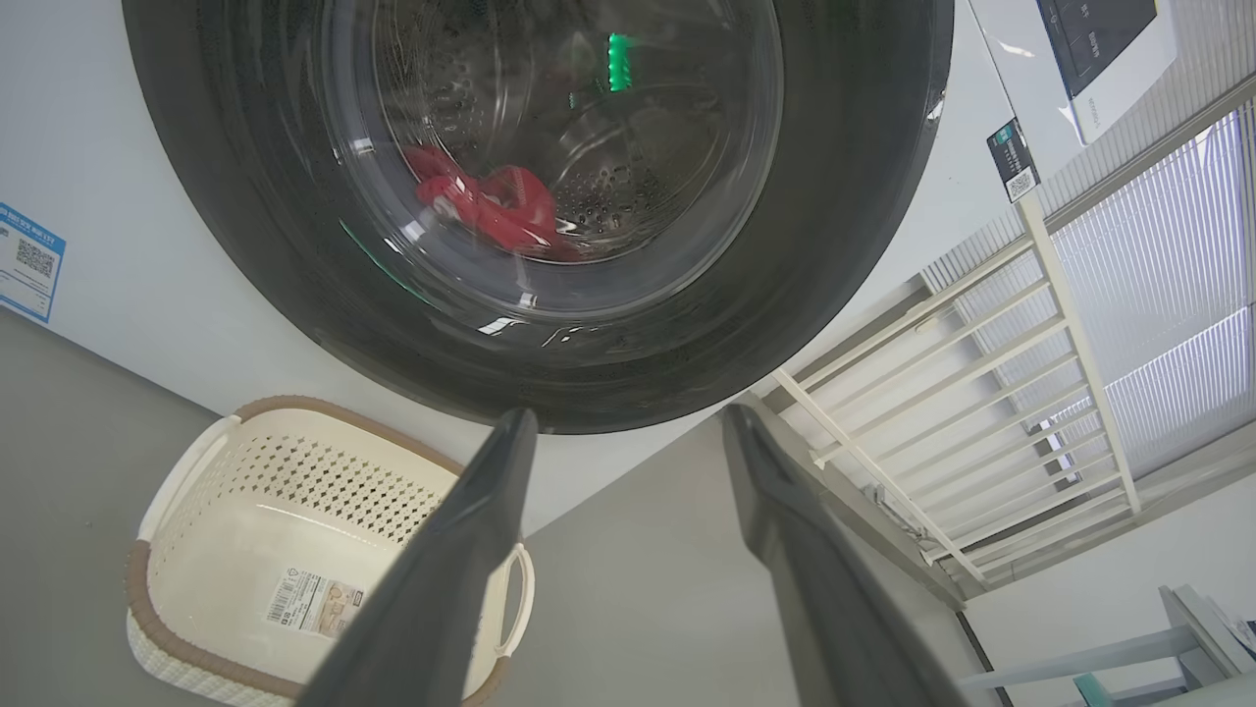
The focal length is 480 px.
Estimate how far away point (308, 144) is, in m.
0.31
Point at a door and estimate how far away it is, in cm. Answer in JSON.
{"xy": [843, 244], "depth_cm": 33.3}
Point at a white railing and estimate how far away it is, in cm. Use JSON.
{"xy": [1024, 344], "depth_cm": 148.9}
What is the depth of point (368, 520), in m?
0.50
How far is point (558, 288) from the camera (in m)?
0.42
